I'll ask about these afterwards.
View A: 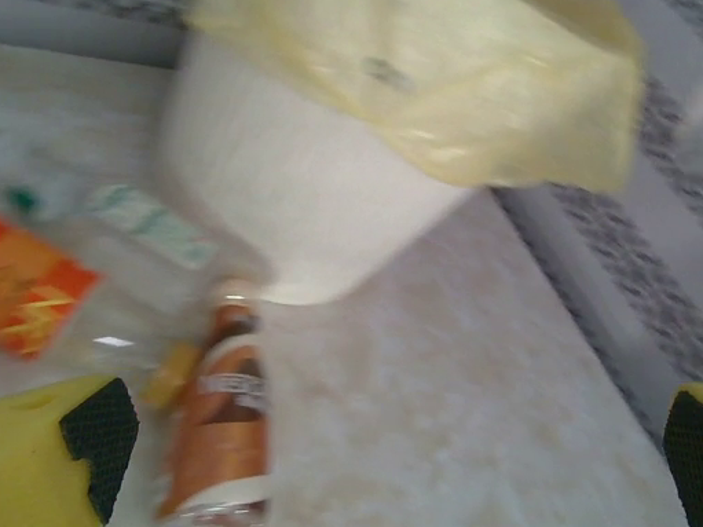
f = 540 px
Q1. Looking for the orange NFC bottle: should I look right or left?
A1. left

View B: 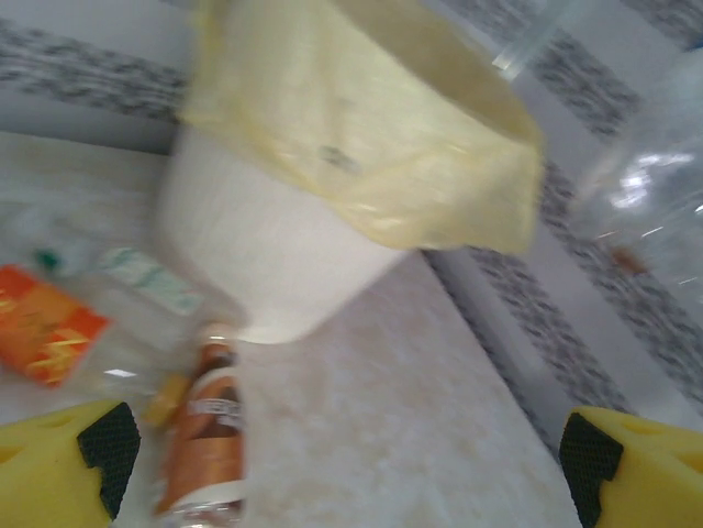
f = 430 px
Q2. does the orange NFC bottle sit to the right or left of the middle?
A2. left

